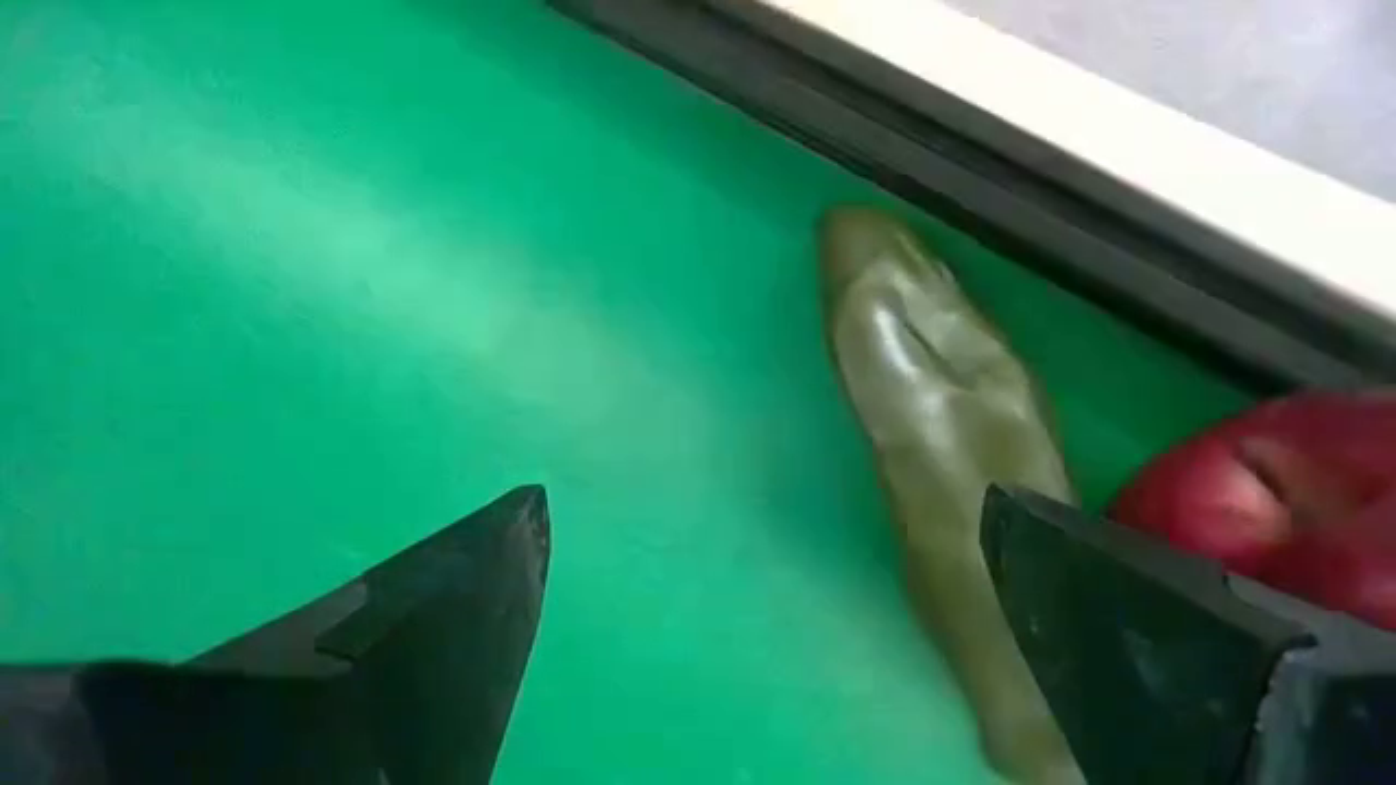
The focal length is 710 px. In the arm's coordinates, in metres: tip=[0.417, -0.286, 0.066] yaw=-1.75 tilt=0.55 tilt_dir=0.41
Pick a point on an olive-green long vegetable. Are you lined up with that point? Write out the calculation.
Olive-green long vegetable: at (934, 428)
Going straight down, the gripper lands at: (841, 495)
Error right in the picture: about 0.022 m
Error up in the picture: about 0.015 m
Picture right, in the arm's axes = (cos(yaw), sin(yaw)) = (cos(-1.75), sin(-1.75)) = (-0.178, -0.984)
Picture up, in the arm's axes = (-sin(yaw), cos(yaw)) = (0.984, -0.178)
Move = error right * picture right + error up * picture up = 0.022 * (-0.178, -0.984) + 0.015 * (0.984, -0.178) = (0.011, -0.024) m
Target = tip + move = (0.417, -0.286) + (0.011, -0.024) = (0.428, -0.310) m
Distance to move = sqrt(0.011^2 + (-0.024)^2) = 0.026 m
Lined up (within 0.02 m)? 0.026 >= 0.02, so no
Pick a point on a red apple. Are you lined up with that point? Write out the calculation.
Red apple: at (1277, 506)
Going straight down, the gripper lands at: (841, 495)
Error right in the picture: about 0.069 m
Error up in the picture: about 0.002 m
Picture right, in the arm's axes = (cos(yaw), sin(yaw)) = (cos(-1.75), sin(-1.75)) = (-0.178, -0.984)
Picture up, in the arm's axes = (-sin(yaw), cos(yaw)) = (0.984, -0.178)
Move = error right * picture right + error up * picture up = 0.069 * (-0.178, -0.984) + 0.002 * (0.984, -0.178) = (-0.010, -0.068) m
Target = tip + move = (0.417, -0.286) + (-0.010, -0.068) = (0.407, -0.354) m
Distance to move = sqrt((-0.010)^2 + (-0.068)^2) = 0.069 m
Lined up (within 0.02 m)? 0.069 >= 0.02, so no
